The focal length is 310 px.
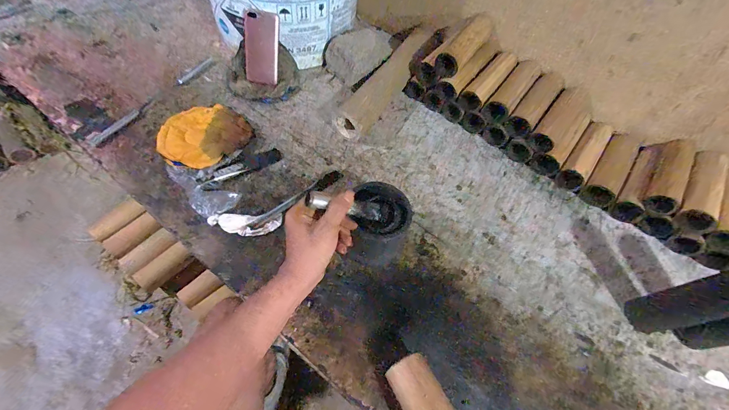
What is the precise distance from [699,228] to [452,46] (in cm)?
54.5

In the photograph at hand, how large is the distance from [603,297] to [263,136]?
0.689 metres

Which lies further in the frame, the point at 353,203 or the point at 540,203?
the point at 540,203

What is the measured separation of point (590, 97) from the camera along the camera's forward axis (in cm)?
65.7

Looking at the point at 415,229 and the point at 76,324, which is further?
the point at 76,324

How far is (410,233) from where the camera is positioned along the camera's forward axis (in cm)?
56.4

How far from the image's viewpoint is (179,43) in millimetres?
775

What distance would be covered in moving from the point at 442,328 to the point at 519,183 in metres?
0.349

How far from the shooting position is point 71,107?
60.8 cm

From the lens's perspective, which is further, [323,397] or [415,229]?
[323,397]

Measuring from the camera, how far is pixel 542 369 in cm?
46.7

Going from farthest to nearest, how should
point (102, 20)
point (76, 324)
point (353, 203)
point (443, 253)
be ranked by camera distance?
point (76, 324) → point (102, 20) → point (443, 253) → point (353, 203)

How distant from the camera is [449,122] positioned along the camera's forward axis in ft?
2.358

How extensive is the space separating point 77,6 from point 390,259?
98.1cm

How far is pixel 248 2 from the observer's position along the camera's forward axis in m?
0.622

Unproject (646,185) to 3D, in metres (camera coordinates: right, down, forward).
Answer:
(0.530, -0.037, 0.589)

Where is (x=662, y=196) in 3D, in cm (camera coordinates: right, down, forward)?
(53.2, -1.5, 56.0)

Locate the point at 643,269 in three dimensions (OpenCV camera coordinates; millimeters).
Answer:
(504, 117, 568)

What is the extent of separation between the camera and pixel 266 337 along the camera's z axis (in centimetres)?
37.0

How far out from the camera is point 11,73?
66.7 cm

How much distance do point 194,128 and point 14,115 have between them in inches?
28.31

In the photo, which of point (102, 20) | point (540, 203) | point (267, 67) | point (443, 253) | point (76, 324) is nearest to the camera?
point (443, 253)

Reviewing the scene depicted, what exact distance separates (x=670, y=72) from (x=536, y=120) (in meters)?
0.225
